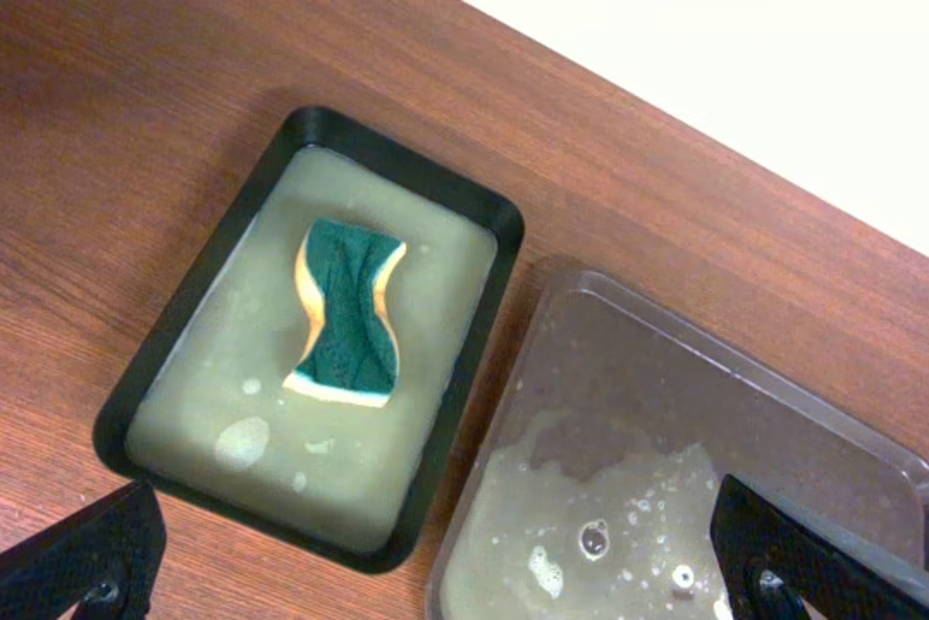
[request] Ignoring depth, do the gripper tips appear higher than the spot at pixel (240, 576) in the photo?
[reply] Yes.
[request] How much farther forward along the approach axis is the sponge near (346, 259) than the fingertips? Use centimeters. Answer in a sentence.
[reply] In the pointing direction, the distance still to close between the jaws and the sponge near (346, 259) is 27.6 cm.
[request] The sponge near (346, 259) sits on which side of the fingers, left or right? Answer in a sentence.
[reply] Horizontally, the sponge near (346, 259) is offset from the gripper to the left.
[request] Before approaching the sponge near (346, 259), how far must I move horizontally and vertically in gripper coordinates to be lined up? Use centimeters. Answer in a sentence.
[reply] To line the gripper up with the sponge near (346, 259) in its own frame, it should move 6.2 cm left and 5.9 cm down.
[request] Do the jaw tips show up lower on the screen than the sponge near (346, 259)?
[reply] Yes.
